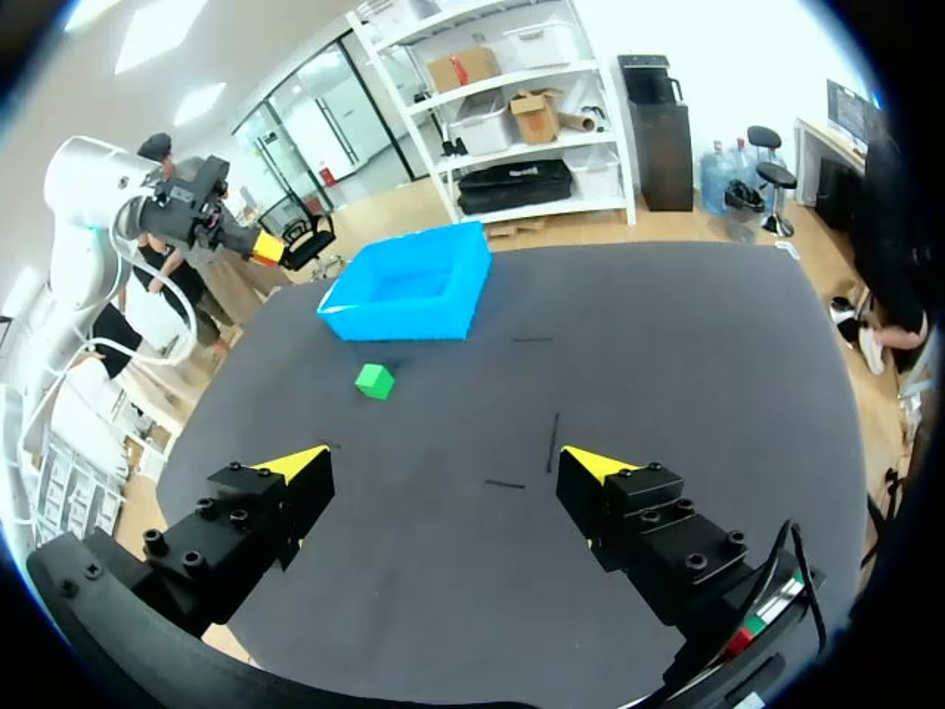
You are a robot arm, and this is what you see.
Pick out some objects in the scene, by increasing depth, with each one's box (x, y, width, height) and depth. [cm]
- green cube: [356, 363, 38, 37]; 35.9 cm
- blue plastic bin: [317, 222, 175, 119]; 49.9 cm
- cardboard box: [509, 89, 51, 56]; 118.2 cm
- white metal shelf: [434, 129, 182, 45]; 124.8 cm
- clear plastic storage box: [449, 90, 68, 65]; 128.8 cm
- white metal shelf: [461, 196, 167, 27]; 157.7 cm
- black case: [458, 160, 115, 54]; 161.3 cm

